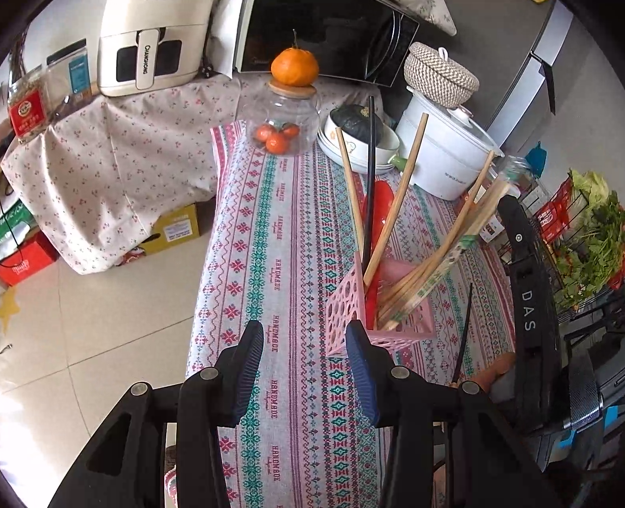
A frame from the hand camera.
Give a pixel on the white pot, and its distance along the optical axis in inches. 444,155, 15.9 inches
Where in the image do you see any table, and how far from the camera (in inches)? 249,234, 12.3 inches
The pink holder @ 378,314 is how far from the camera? 9.4 inches.
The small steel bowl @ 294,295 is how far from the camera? Not visible.
